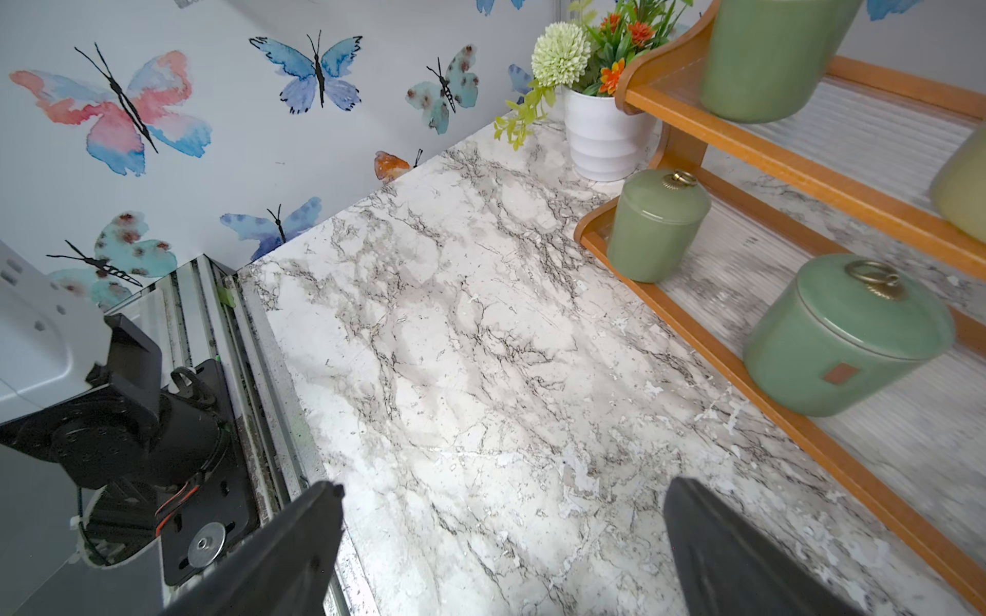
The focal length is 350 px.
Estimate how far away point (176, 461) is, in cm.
28.8
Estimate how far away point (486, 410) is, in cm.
32.3
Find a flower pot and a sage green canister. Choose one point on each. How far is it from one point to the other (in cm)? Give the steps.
Flower pot: pixel (607, 135), depth: about 40.4 cm
Sage green canister: pixel (857, 324), depth: about 20.7 cm
Offset across the image: about 21.4 cm
Depth offset = 40.4 - 20.7 = 19.7 cm
Total distance = sqrt(offset across the image^2 + depth offset^2) = sqrt(21.4^2 + 19.7^2) = 29.1 cm
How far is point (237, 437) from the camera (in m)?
0.335
